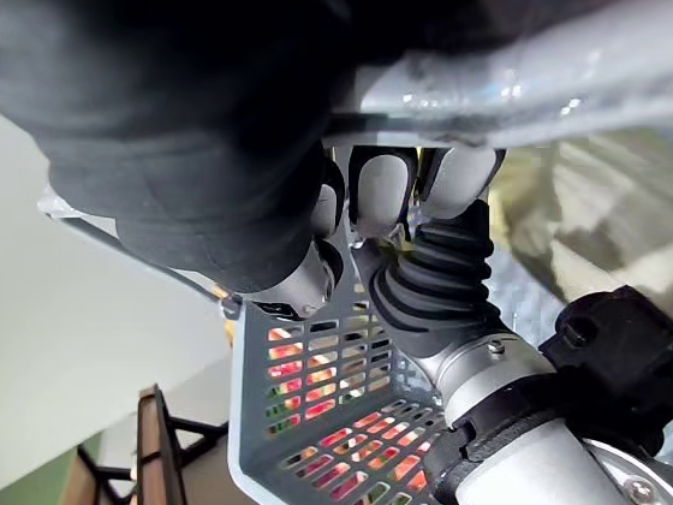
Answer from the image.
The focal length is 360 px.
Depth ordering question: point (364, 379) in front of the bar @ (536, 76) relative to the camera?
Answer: no
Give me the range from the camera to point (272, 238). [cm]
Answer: 7.6 centimetres
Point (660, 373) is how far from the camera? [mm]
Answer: 119 millimetres
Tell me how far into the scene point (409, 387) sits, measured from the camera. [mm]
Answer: 388 millimetres
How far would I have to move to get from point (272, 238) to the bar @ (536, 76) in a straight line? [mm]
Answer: 54 millimetres
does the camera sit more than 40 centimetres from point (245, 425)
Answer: no
